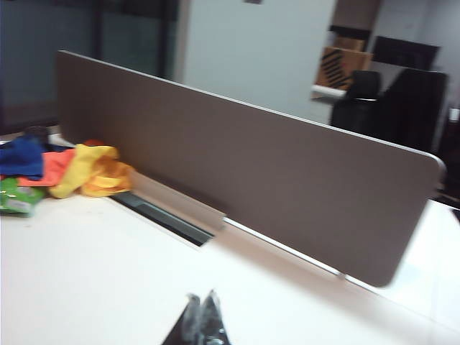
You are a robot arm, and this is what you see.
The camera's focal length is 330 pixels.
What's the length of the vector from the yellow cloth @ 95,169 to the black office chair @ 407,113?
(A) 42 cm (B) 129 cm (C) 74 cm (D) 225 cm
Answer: (D) 225 cm
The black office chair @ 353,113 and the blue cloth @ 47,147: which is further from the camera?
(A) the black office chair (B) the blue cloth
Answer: (A) the black office chair
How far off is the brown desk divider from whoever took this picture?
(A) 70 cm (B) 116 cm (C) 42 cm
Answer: (A) 70 cm
